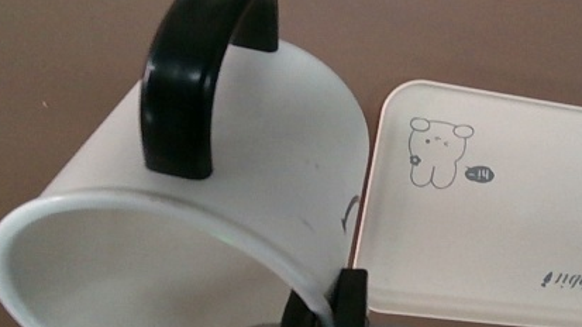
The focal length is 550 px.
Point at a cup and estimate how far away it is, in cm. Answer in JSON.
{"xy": [151, 247], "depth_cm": 18.4}
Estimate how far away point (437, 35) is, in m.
0.482
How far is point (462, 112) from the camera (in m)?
0.493
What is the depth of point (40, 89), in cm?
44.6
